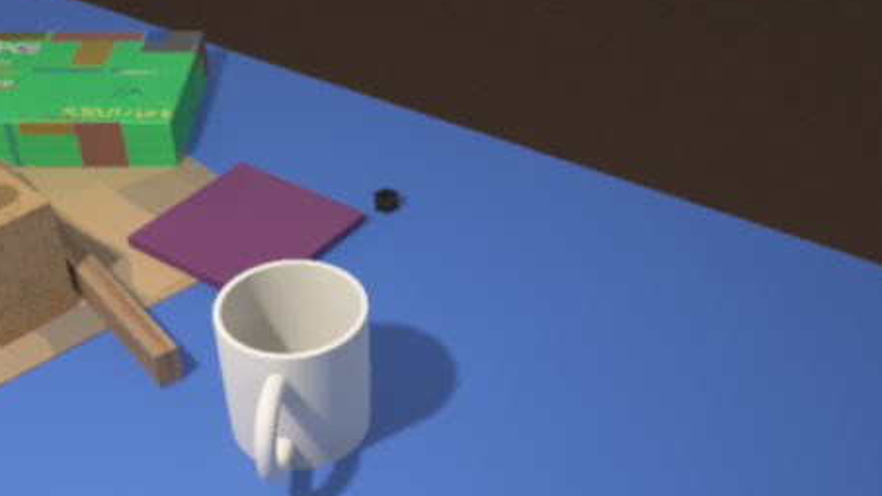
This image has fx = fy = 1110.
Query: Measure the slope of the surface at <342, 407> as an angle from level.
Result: Roughly 89°.
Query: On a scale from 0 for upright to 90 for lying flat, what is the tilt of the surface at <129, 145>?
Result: Roughly 0°.
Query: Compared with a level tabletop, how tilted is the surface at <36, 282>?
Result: Roughly 90°.
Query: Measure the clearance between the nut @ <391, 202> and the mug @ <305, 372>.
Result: Roughly 15.4 centimetres.
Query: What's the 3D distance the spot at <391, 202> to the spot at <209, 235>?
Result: Roughly 11.8 centimetres.
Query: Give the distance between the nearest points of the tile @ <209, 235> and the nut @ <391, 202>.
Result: Roughly 1.5 centimetres.
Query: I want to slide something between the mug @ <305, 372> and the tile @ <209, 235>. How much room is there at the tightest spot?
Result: Roughly 5.9 centimetres.
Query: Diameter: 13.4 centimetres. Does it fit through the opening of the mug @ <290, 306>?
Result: No.
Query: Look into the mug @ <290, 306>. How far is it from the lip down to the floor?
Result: Roughly 7.0 centimetres.
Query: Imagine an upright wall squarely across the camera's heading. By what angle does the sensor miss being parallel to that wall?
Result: Roughly 37°.
